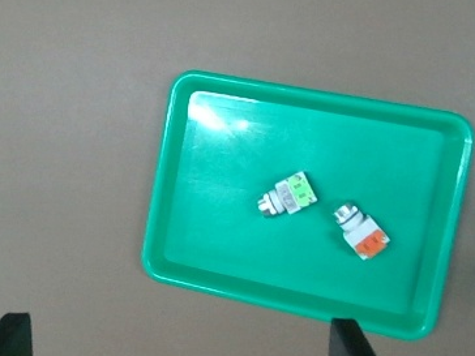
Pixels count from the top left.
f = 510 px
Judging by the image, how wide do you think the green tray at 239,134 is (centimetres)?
~33.5 centimetres
